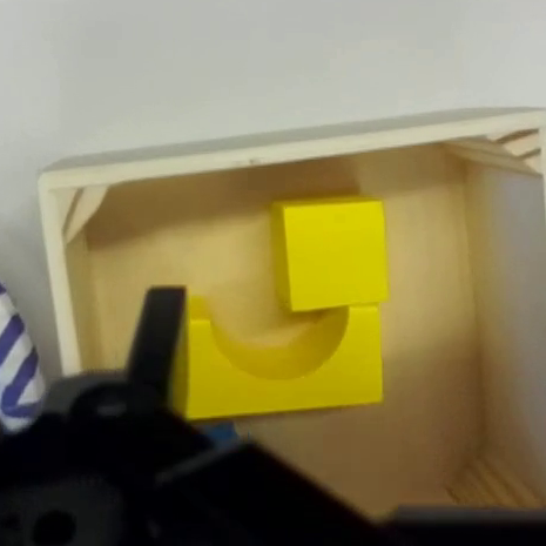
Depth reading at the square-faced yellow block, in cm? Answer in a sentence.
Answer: From the look of it, the square-faced yellow block is 24.1 cm from the camera.
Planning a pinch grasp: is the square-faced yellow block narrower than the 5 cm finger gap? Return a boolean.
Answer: True
